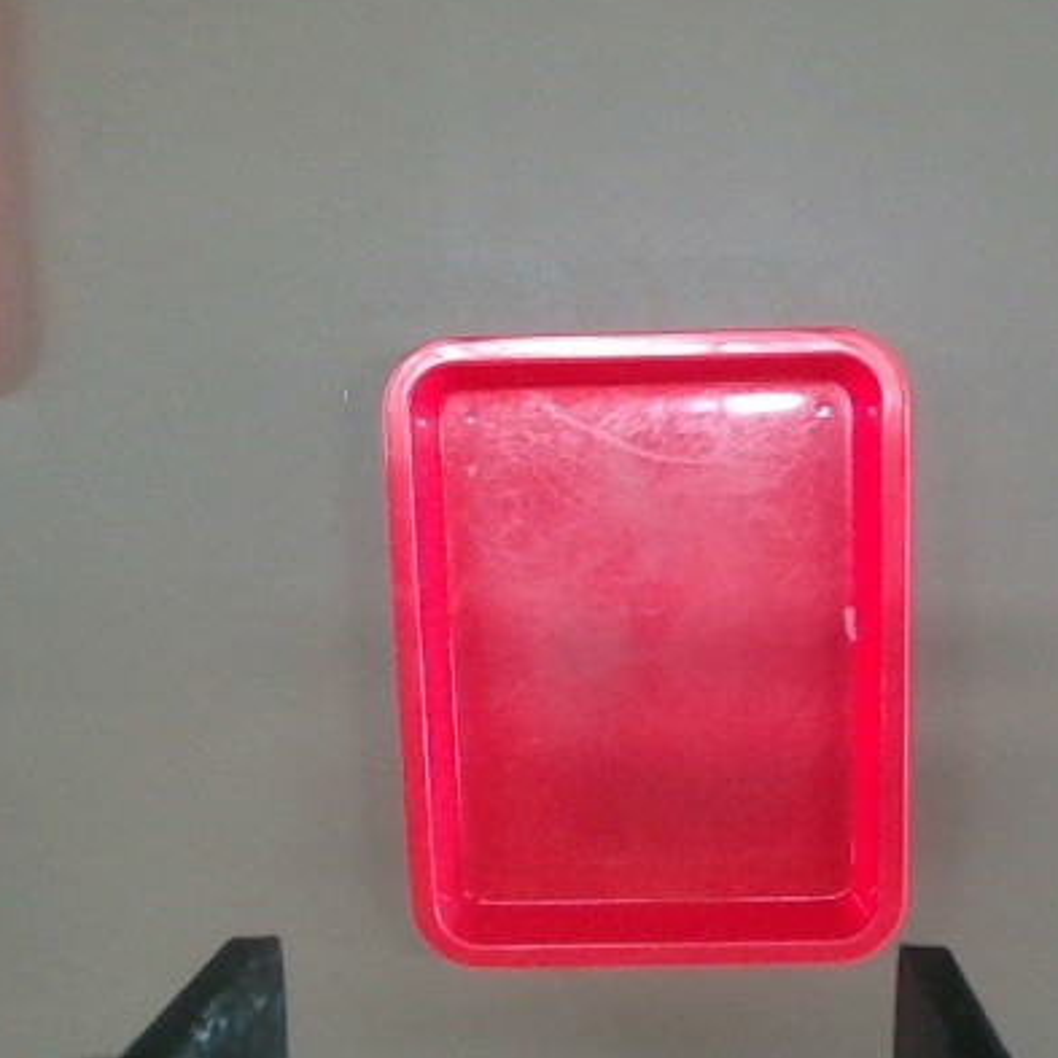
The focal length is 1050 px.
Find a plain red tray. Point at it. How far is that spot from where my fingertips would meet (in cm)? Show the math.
Where the fingertips would meet: pixel (600, 967), depth ≈ 16.4 cm
Plain red tray: pixel (647, 529), depth ≈ 56.2 cm
Forward = object depth - fingertip depth = 56.2 - 16.4 = 39.8 cm
Right of the fingertips ≈ -0.1 cm
Down from the fingertips ≈ -9.2 cm
Distance = sqrt(forward^2 + right^2 + down^2) = sqrt(39.8^2 + (-0.1)^2 + (-9.2)^2) = 40.8 cm
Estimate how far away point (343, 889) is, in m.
0.591
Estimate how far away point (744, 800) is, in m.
0.579
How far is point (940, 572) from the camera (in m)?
0.562
